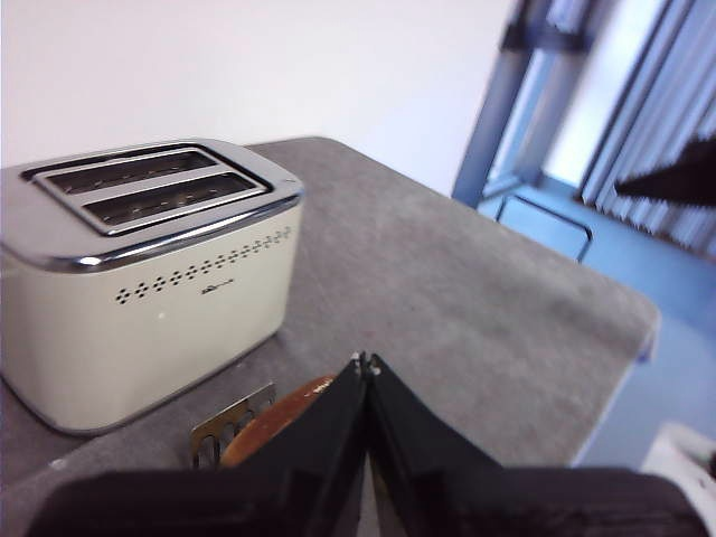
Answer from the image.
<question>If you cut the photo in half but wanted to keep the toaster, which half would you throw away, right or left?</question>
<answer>Right.</answer>
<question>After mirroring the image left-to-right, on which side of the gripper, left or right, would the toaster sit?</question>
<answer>Right.</answer>
